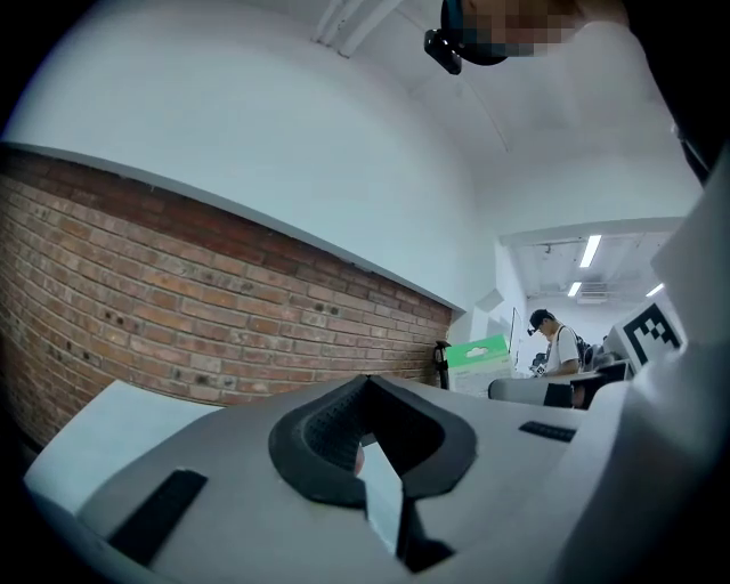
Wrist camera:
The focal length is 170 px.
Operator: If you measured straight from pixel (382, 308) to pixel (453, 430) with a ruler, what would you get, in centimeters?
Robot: That's roughly 85.1 cm.
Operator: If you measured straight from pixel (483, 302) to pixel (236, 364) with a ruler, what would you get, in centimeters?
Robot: That's roughly 158.1 cm.
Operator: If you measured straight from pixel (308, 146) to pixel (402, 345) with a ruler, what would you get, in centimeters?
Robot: That's roughly 106.8 cm.
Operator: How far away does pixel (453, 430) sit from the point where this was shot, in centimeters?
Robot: I'd say 4.8 cm.
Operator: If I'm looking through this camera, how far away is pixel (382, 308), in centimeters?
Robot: Around 89.6 cm.
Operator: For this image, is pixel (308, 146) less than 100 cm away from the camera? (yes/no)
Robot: yes
